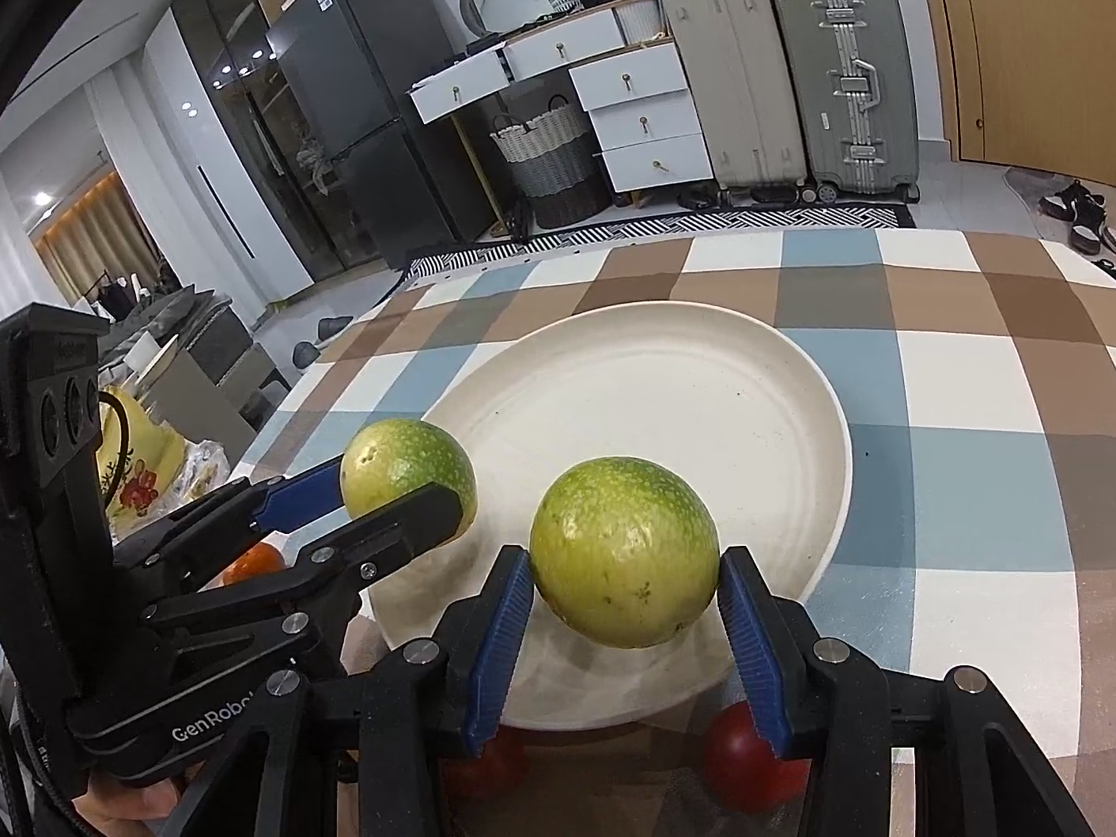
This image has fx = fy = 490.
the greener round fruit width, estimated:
4.8 cm
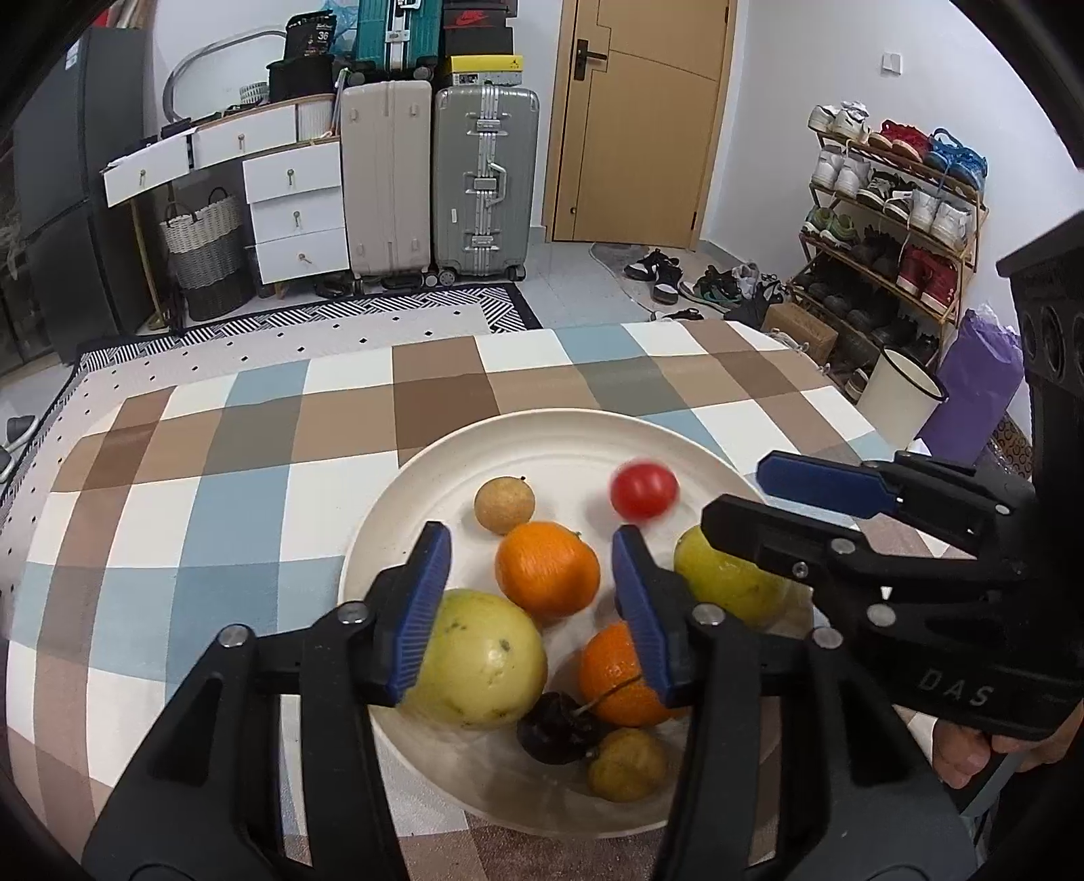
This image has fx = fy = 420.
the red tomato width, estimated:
3.8 cm
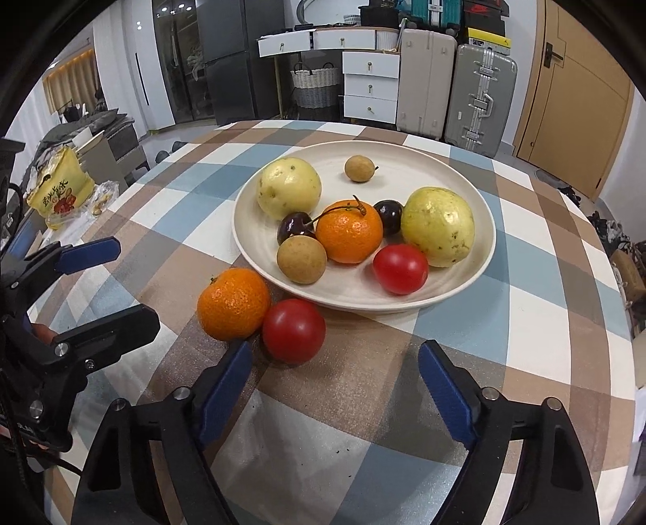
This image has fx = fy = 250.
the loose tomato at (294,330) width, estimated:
3.4 cm
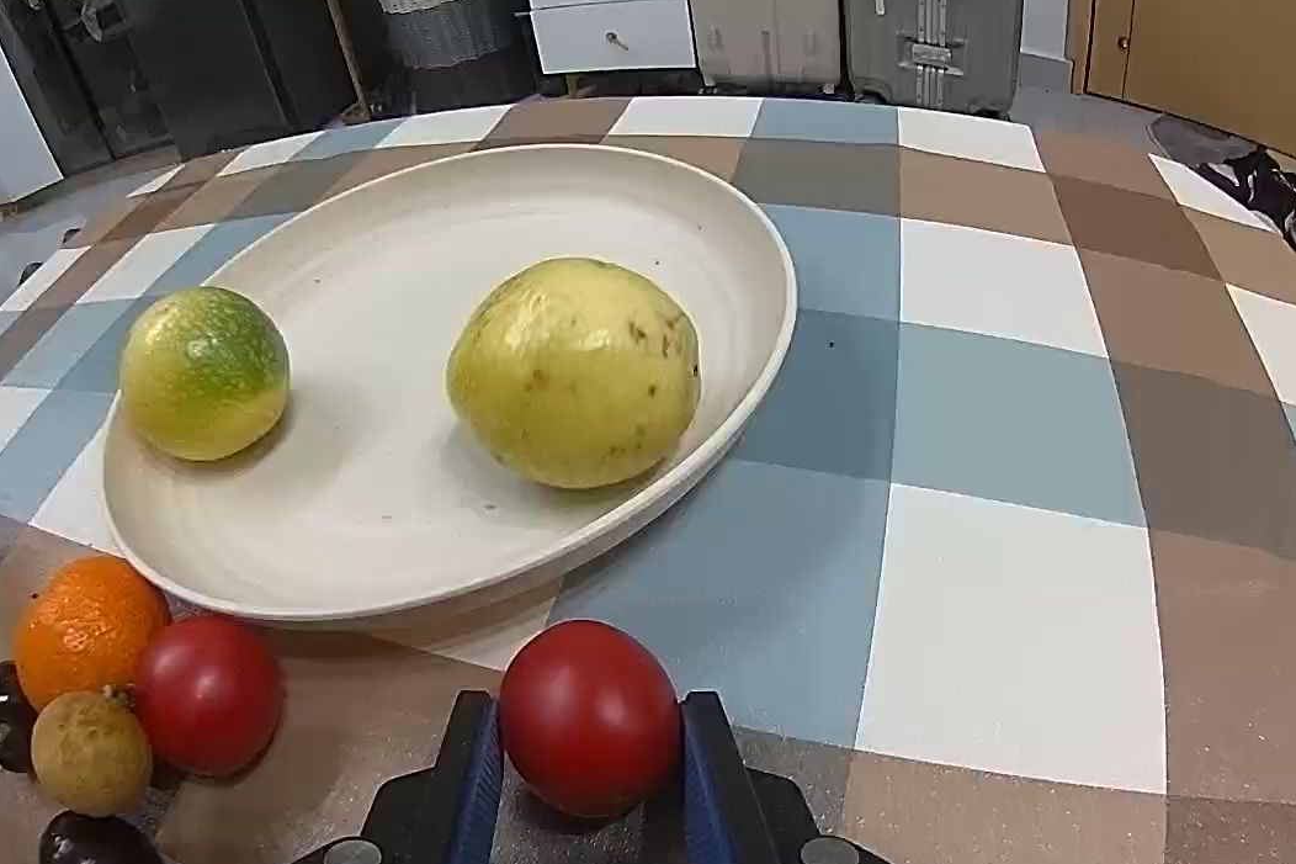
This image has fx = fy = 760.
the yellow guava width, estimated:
5.7 cm
